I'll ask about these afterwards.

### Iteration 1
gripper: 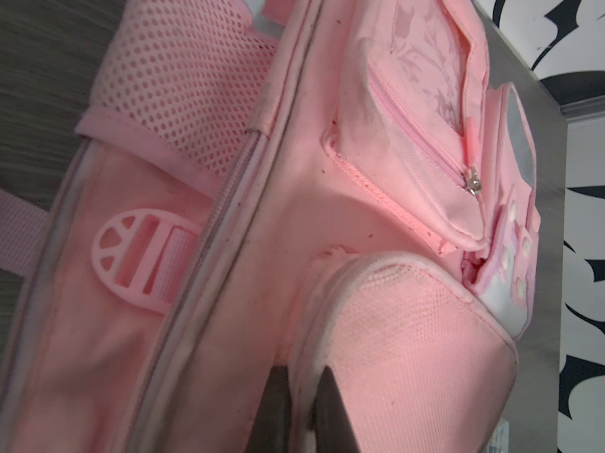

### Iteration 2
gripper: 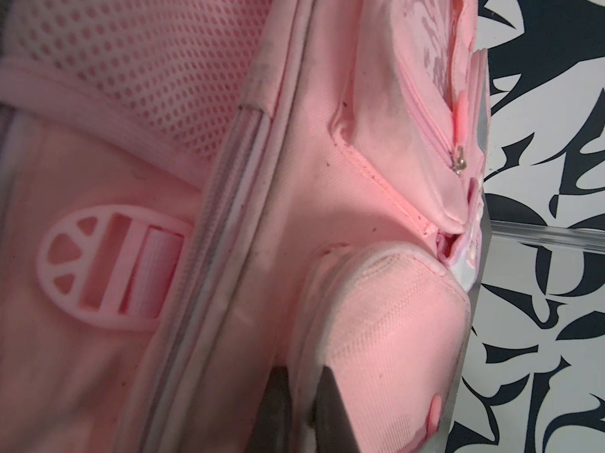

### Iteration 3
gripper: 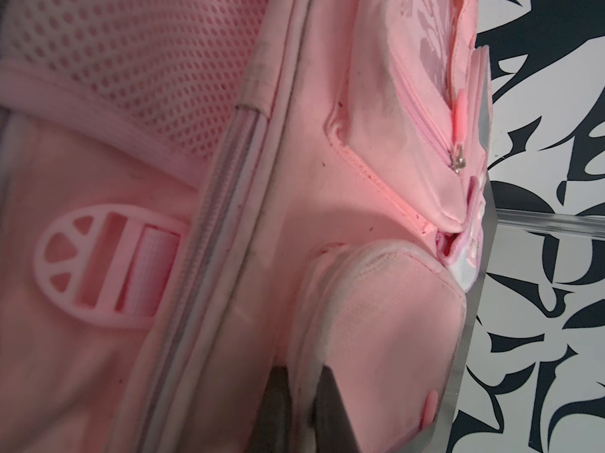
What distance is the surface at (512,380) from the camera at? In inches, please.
approx. 26.6 inches

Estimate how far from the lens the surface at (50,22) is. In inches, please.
approx. 2.4 inches

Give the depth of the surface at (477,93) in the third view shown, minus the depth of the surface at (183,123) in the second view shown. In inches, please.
4.9 inches

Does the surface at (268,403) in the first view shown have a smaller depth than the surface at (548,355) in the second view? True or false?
true

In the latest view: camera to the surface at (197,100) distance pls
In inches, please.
approx. 3.4 inches

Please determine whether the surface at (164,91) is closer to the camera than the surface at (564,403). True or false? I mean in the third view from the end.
true

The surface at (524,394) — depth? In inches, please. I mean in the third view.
approx. 25.9 inches

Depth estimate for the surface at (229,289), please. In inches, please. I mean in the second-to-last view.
approx. 3.1 inches

